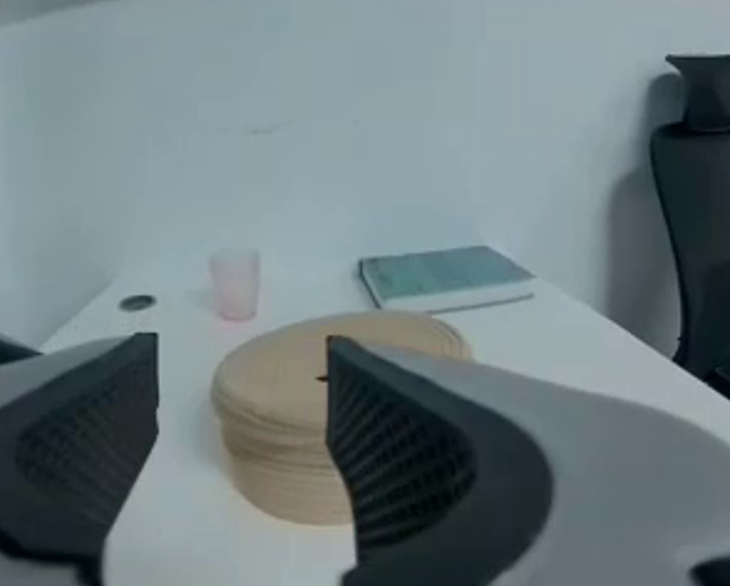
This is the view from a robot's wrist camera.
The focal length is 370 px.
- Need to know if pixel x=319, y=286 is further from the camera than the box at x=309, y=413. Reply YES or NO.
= YES
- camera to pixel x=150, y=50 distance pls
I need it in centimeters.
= 49.2
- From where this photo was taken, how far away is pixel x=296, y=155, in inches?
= 25.0
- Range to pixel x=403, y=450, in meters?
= 0.095
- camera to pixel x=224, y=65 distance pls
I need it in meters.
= 0.539
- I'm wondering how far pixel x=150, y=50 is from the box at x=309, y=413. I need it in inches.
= 25.5
